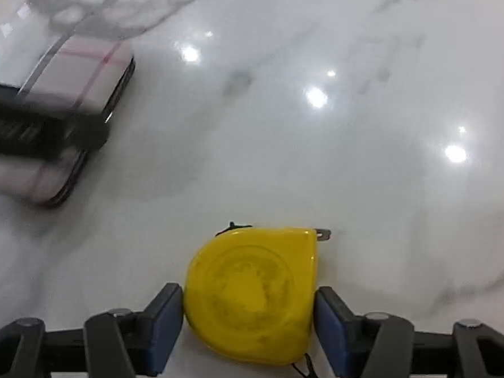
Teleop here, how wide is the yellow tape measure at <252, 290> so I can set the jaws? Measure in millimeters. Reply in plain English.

The yellow tape measure at <252, 290> is roughly 42mm across.

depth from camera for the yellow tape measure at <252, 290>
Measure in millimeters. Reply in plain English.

The distance between the lens and the yellow tape measure at <252, 290> is 134mm.

